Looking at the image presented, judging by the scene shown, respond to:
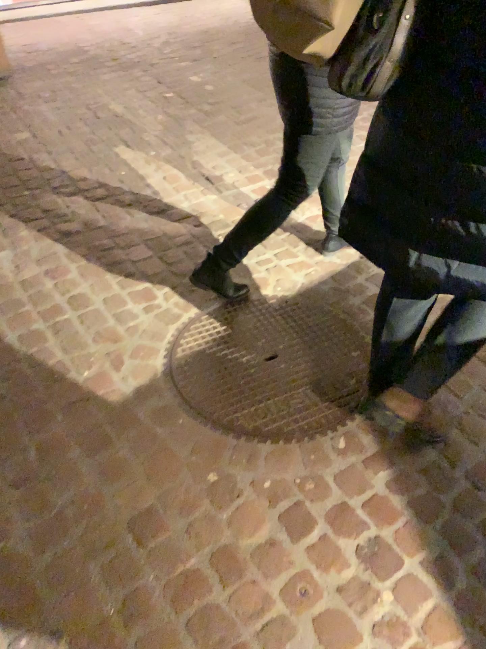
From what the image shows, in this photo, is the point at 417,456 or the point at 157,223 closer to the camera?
the point at 417,456

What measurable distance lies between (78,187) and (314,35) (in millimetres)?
2110

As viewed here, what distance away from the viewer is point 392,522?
1.39 meters

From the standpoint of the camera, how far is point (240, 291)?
2.15 m

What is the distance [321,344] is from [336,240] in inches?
21.8

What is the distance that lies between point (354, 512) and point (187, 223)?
1.59m

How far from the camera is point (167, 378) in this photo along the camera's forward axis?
1.78 meters

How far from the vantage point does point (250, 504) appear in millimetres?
1422

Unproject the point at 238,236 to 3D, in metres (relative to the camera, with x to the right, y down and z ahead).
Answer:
(-0.01, -0.29, 1.90)

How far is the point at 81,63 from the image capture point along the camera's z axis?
4.07 meters

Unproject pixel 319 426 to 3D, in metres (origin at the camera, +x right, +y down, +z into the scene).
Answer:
(0.23, 0.33, 1.64)

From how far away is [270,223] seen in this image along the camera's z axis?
1.87m

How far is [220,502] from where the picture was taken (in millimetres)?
1425

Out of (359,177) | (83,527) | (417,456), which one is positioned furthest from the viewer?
(417,456)

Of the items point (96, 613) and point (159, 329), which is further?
point (159, 329)

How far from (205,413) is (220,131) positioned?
2.20 meters

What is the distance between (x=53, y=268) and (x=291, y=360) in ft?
3.50

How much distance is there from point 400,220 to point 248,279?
112 cm

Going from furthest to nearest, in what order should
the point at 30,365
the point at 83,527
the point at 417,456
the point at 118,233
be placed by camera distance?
the point at 118,233 → the point at 30,365 → the point at 417,456 → the point at 83,527

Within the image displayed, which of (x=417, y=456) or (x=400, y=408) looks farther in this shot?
(x=417, y=456)

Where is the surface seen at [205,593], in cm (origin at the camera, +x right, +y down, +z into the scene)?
(-8, 63, 124)

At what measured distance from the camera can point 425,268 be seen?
1.17 m

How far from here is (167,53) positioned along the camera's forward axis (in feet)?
14.4
